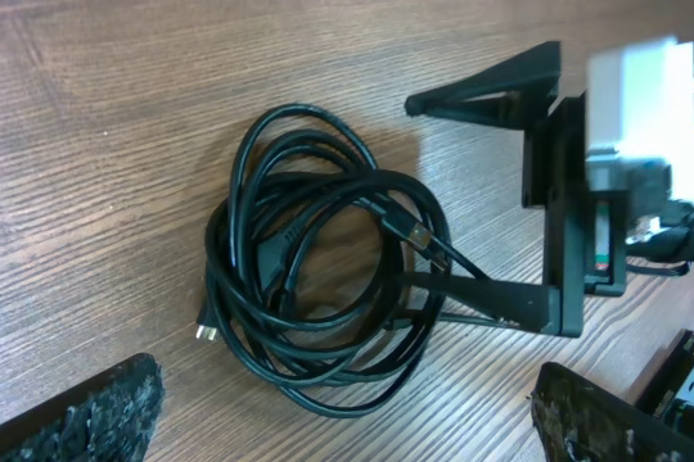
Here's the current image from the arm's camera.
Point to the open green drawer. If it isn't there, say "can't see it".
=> can't see it
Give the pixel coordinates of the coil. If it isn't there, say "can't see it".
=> (314, 262)
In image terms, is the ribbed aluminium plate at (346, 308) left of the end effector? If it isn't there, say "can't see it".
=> can't see it
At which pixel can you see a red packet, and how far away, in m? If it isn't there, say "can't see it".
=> can't see it
